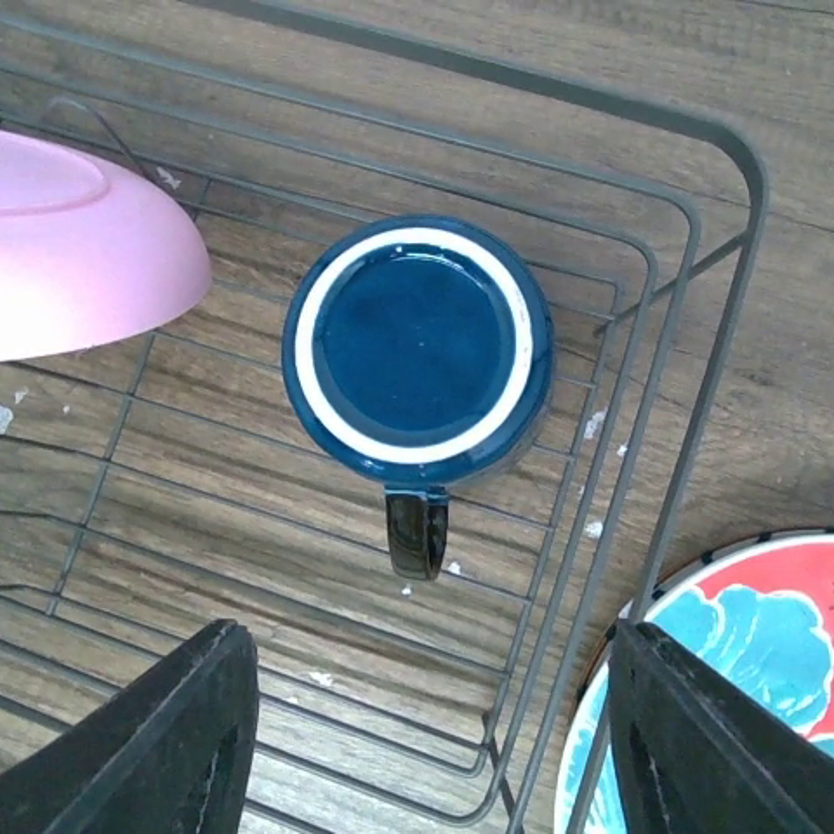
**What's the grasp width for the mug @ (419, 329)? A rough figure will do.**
77 mm.

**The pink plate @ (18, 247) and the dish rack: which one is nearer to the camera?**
The pink plate.

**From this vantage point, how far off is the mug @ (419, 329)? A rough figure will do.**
201 mm.

